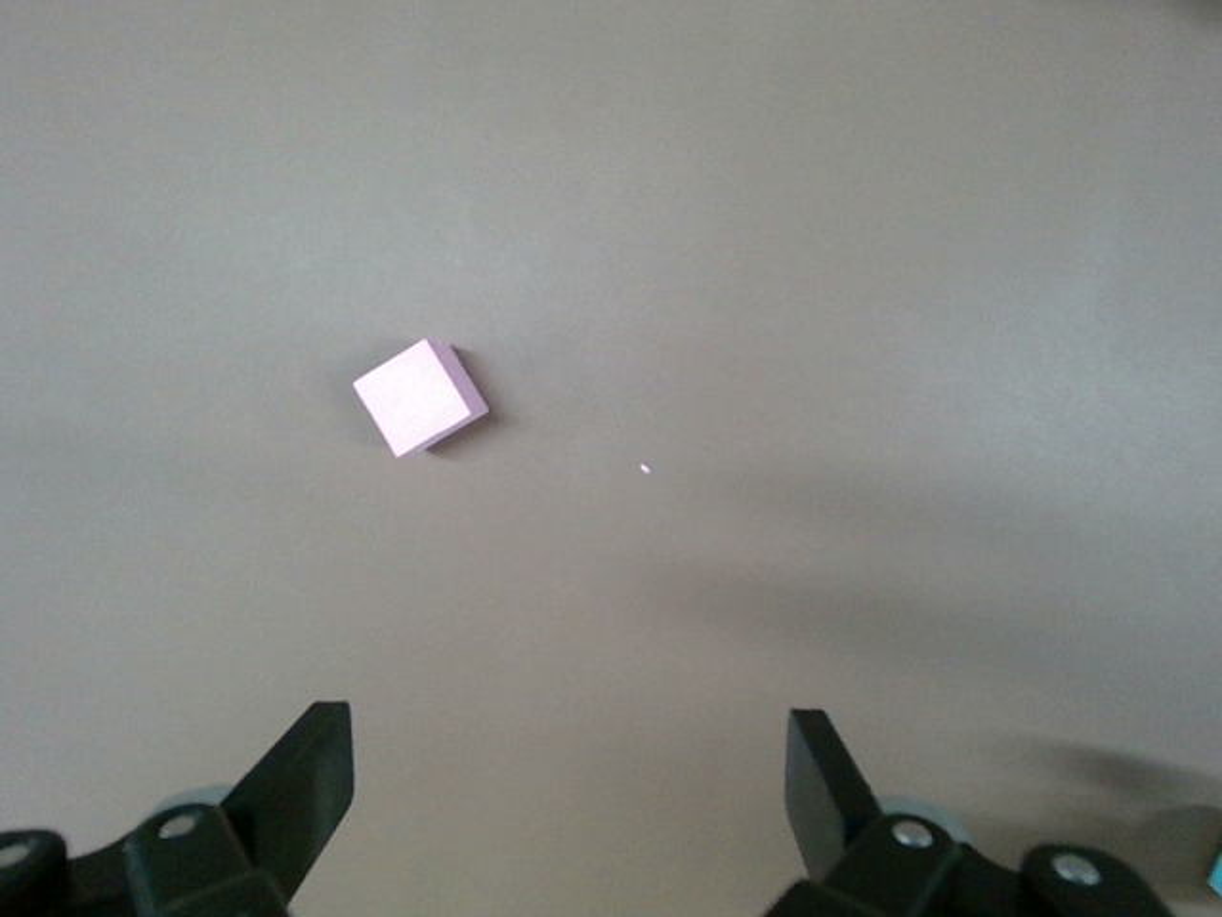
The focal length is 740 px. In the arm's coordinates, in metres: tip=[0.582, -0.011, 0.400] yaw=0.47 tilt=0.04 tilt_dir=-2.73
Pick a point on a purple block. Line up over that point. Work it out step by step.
Purple block: pixel (422, 400)
Spot straight below the gripper: (628, 502)
Error right in the picture ≈ -0.136 m
Error up in the picture ≈ 0.080 m
Picture right, in the arm's axes = (cos(yaw), sin(yaw)) = (cos(0.47), sin(0.47)) = (0.892, 0.453)
Picture up, in the arm's axes = (-sin(yaw), cos(yaw)) = (-0.453, 0.892)
Move = error right * picture right + error up * picture up = -0.136 * (0.892, 0.453) + 0.080 * (-0.453, 0.892) = (-0.158, 0.010) m
Target = tip + move = (0.582, -0.011) + (-0.158, 0.010) = (0.424, -0.001) m
Distance to move = sqrt((-0.158)^2 + 0.010^2) = 0.158 m
Lined up before moving (within 0.02 m)? 0.158 >= 0.02, so no
